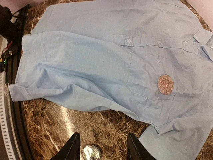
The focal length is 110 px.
Q1. How big is the gap between the gripper tips and the small shiny round disc at column 92, row 151? In centimetres, please.
A1. About 16.2 centimetres.

